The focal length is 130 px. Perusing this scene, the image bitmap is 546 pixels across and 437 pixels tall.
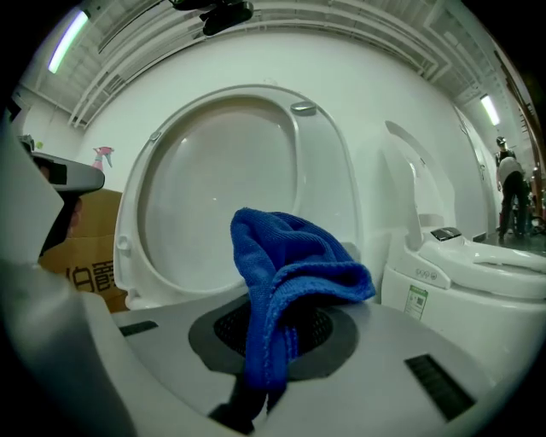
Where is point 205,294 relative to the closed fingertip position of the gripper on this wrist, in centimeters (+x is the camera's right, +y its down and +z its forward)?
(-7.6, 3.3, 1.9)

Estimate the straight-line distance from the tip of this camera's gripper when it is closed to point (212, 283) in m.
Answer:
0.073

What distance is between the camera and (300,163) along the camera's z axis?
143 millimetres

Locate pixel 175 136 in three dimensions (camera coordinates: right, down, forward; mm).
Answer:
(-187, -154, 176)

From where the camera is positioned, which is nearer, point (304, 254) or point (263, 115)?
point (304, 254)

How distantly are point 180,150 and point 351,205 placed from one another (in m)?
0.269

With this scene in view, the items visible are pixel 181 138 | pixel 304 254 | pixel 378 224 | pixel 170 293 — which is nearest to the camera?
pixel 304 254

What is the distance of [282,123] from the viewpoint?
159 mm

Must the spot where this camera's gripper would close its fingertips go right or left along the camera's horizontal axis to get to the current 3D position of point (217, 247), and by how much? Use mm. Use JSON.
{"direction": "left", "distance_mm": 62}

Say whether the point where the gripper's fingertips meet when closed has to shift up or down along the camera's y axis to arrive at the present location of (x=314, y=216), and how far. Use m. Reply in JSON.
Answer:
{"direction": "up", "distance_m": 0.057}

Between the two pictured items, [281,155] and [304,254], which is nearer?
[304,254]

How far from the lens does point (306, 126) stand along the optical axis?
149 millimetres

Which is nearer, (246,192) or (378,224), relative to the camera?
(246,192)

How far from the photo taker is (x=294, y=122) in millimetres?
151

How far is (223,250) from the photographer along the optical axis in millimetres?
137

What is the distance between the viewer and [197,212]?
0.150m

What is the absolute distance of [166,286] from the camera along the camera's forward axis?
0.418 feet

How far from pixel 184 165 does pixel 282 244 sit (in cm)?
19.6

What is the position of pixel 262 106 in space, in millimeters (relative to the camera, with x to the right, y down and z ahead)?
(-24, -185, 167)

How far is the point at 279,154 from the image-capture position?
0.155 m

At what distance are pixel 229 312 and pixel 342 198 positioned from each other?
0.140 meters

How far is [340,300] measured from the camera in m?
0.070

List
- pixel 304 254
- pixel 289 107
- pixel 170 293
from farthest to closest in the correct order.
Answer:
1. pixel 289 107
2. pixel 170 293
3. pixel 304 254

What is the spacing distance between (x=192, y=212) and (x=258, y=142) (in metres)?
0.131

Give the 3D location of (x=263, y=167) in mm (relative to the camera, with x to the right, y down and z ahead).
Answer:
(-17, -66, 154)

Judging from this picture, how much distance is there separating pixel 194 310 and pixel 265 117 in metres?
0.241
